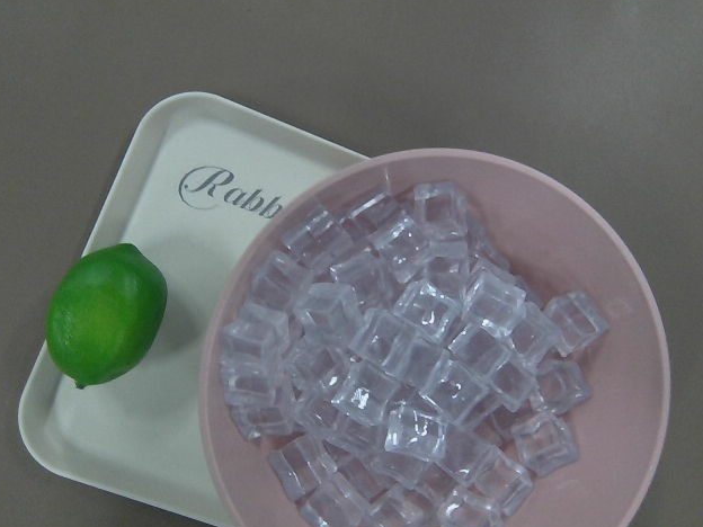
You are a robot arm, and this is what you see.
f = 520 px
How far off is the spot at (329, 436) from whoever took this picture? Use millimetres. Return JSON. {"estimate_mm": 254}
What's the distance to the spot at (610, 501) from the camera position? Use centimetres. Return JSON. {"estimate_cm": 24}
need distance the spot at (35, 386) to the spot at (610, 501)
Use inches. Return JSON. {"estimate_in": 12}
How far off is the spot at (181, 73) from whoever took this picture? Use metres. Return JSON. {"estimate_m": 0.30}
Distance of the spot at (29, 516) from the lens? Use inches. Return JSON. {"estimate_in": 11}
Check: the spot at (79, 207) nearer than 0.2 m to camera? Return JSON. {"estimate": false}
